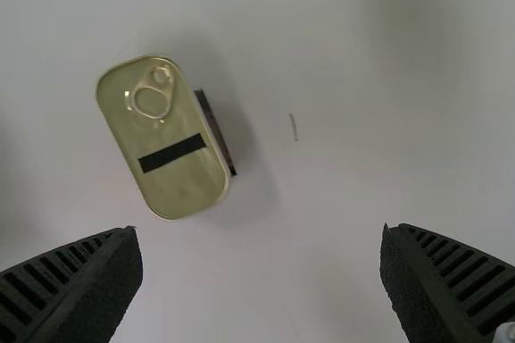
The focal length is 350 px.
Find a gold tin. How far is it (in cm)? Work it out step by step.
Pixel: (157, 123)
Opposite edges: (127, 61), (200, 209)
Span in the image = sqrt((200 - 127)^2 + (209 - 61)^2) = 165 px
Physical span ≈ 10.0 cm
Depth = focal length * physical span / span in the image = 350 * 10.0 / 165 = 21.2 cm
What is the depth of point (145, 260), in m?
0.273
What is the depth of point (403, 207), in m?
0.305
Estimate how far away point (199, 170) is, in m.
0.226
